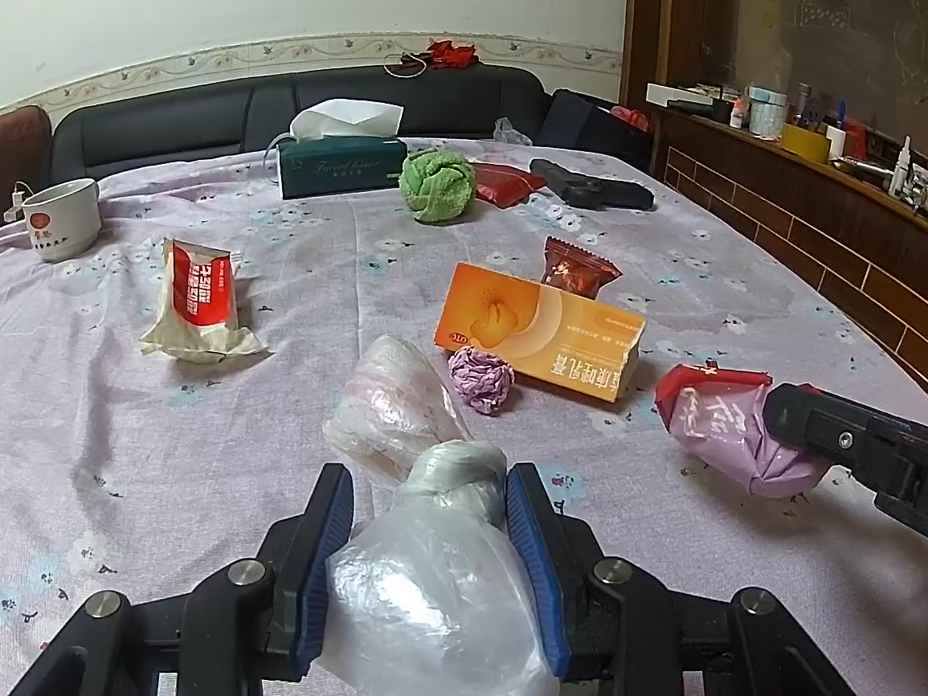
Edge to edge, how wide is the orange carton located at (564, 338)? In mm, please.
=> 46
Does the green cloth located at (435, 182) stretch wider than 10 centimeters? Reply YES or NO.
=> NO
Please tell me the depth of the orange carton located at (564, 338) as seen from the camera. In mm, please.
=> 238
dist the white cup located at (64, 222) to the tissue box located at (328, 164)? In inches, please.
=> 11.3
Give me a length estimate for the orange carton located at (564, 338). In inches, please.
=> 4.1
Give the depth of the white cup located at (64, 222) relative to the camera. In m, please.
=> 0.369
